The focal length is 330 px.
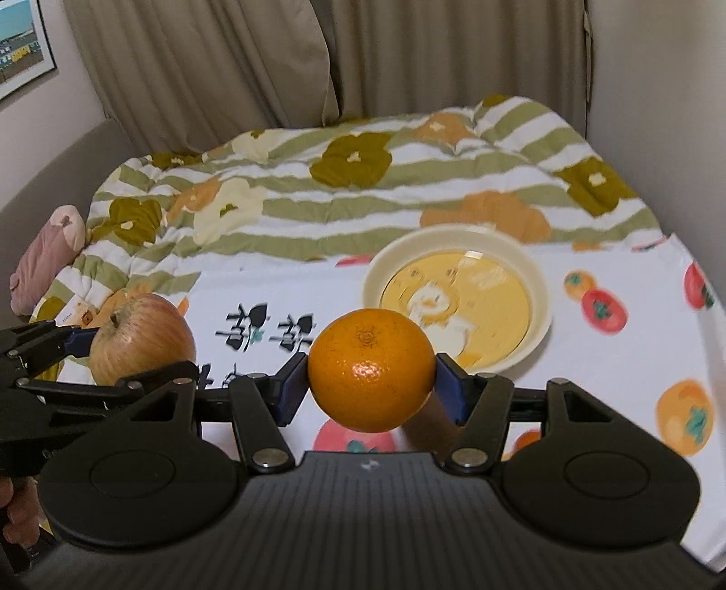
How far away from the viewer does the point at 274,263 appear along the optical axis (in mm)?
760

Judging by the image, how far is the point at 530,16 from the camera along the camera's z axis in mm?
877

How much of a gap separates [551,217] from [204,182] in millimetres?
1097

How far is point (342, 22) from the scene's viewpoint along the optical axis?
3.080 feet

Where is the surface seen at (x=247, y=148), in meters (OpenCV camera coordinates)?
(-0.476, -0.515, 1.212)

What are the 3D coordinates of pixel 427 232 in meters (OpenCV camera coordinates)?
(0.071, -0.055, 0.397)

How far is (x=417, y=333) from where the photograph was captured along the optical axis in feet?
0.435

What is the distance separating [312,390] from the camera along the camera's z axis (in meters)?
0.129

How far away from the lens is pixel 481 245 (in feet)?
1.266

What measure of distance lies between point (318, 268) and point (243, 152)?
40.04 inches

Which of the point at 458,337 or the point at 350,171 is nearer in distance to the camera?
the point at 458,337

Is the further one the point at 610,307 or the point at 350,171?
the point at 350,171

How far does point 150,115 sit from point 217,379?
1516 millimetres

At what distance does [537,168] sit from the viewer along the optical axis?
75.6cm

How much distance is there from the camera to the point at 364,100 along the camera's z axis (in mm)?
1210

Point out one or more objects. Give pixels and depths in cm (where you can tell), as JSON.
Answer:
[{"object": "striped flower quilt", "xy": [363, 181], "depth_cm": 89.4}, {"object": "pink plush toy", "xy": [45, 254]}, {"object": "apple", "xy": [141, 338], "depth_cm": 14.7}]

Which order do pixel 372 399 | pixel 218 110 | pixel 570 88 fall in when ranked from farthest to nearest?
pixel 218 110 > pixel 570 88 > pixel 372 399

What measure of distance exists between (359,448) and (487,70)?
135.0 cm
